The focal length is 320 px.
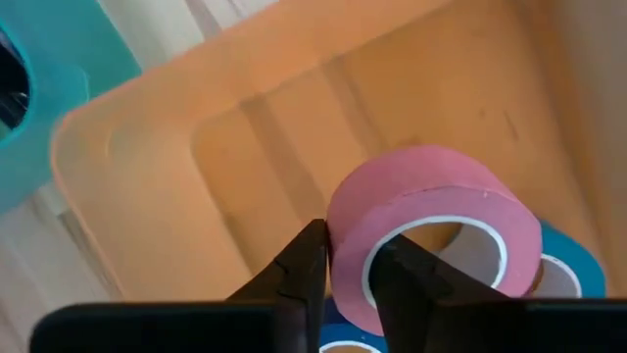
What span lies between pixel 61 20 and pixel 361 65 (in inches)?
5.26

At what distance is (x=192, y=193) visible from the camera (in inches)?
6.83

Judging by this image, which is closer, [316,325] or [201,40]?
[316,325]

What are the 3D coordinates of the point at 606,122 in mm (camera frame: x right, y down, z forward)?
(123, -24, 134)

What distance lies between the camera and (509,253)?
92mm

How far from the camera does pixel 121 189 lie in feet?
0.586

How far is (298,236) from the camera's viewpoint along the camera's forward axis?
90 mm

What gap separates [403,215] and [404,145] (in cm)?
7.5

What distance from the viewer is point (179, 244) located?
182 mm

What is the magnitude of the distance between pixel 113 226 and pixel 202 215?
0.189ft

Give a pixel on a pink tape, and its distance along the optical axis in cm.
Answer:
(430, 212), 8.4 cm

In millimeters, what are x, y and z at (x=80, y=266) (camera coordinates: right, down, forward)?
(-147, 55, 194)

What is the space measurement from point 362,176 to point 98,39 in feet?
0.489

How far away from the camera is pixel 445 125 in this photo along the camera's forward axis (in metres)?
0.147

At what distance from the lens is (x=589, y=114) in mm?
135

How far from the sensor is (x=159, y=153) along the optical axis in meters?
0.171

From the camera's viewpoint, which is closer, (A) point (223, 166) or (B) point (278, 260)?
(B) point (278, 260)

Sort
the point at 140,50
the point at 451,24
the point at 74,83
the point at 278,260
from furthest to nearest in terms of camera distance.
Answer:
the point at 140,50 → the point at 451,24 → the point at 74,83 → the point at 278,260
